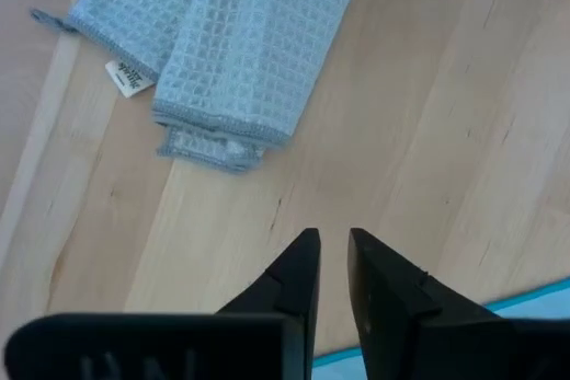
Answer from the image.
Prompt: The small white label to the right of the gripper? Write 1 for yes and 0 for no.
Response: 0

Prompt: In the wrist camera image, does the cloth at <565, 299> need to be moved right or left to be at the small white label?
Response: left

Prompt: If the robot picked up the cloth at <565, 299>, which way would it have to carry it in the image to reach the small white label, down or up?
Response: up

